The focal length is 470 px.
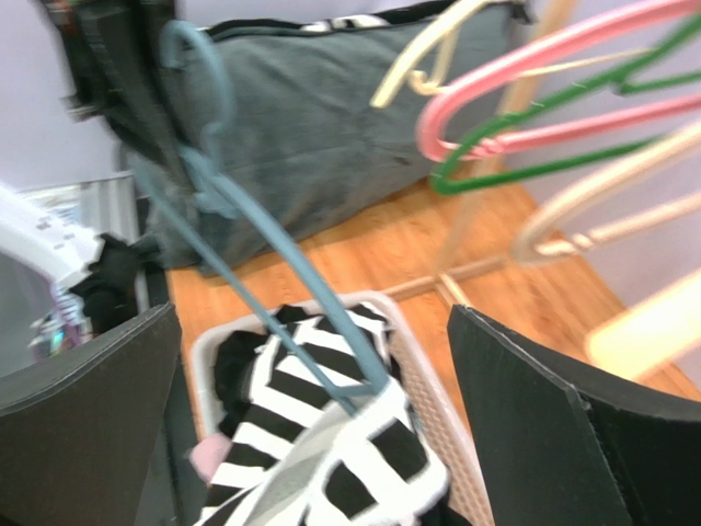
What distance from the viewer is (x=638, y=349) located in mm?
229

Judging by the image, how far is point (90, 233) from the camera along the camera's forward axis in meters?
0.54

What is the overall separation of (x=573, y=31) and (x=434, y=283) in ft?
1.59

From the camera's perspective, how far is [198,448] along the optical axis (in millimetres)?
436

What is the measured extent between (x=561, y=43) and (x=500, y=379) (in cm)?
28.5

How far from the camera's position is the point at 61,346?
613mm

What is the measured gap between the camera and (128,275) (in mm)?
565

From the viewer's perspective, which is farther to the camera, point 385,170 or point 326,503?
point 385,170

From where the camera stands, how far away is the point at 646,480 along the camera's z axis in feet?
0.21

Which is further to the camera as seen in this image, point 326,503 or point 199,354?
point 199,354

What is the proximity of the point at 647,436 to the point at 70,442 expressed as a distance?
3.56 inches

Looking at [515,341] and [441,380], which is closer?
[515,341]

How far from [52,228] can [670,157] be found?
56.2 centimetres

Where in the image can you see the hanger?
(295, 263)

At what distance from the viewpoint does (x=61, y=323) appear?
2.082 feet

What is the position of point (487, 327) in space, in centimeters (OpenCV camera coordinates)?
(3.4, 1.6, 12.0)

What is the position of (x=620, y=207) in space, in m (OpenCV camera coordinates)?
(0.432, -0.089, 0.787)

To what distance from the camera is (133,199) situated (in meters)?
0.81
